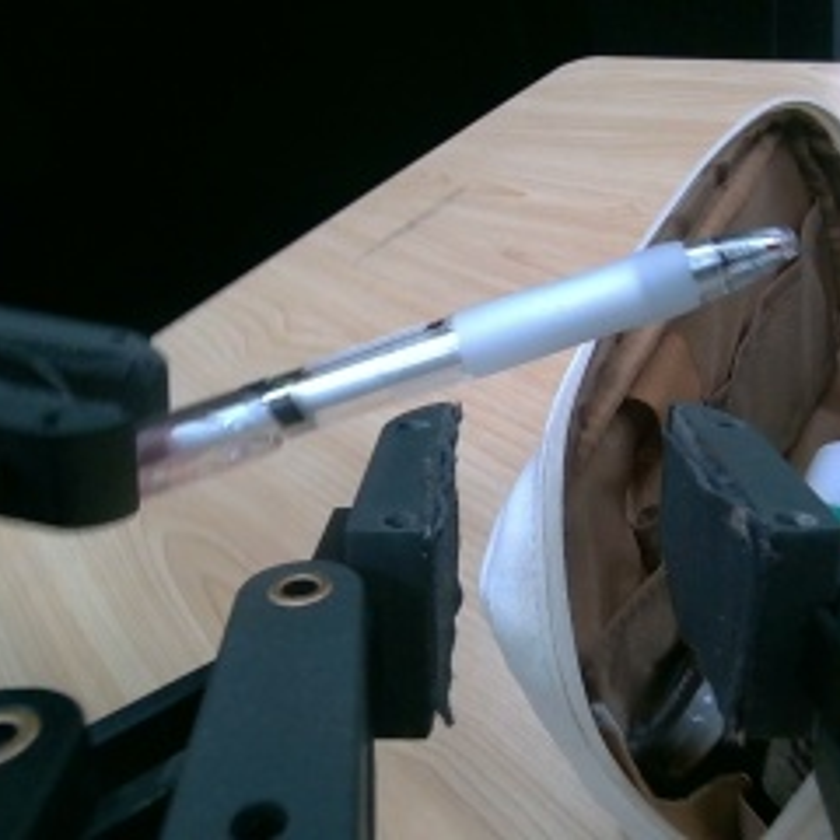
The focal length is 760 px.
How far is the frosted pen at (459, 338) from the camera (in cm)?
12.3
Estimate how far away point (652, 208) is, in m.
0.407
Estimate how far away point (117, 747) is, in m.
0.061
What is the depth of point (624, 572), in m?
0.169
